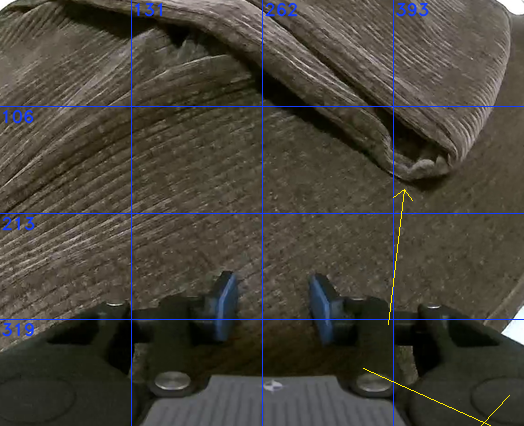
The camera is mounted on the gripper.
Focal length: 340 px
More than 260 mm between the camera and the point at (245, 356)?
no
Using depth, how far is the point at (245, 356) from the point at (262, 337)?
11 mm
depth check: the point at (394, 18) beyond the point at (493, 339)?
yes
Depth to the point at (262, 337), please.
148 mm
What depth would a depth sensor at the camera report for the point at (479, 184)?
180 mm
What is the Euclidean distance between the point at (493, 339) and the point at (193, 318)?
85 mm
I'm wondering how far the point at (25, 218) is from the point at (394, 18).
285 mm
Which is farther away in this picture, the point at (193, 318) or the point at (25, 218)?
the point at (25, 218)
